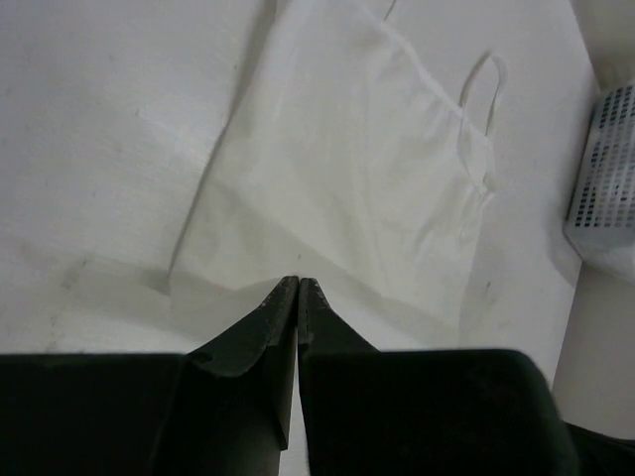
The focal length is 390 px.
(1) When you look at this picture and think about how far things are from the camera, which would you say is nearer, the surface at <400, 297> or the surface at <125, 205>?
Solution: surface at <125, 205>
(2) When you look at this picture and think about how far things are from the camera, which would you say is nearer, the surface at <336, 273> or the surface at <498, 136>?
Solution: surface at <336, 273>
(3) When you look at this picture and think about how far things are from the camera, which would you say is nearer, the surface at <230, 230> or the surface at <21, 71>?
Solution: surface at <21, 71>
